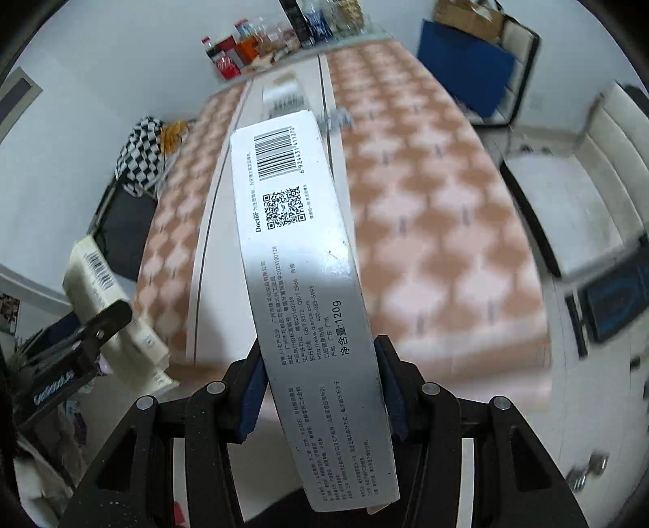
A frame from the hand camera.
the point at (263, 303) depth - 9.9 centimetres
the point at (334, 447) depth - 9.0 centimetres
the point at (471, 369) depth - 19.2 centimetres
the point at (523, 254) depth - 21.1 centimetres
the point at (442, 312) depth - 22.0 centimetres
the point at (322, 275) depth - 9.9 centimetres
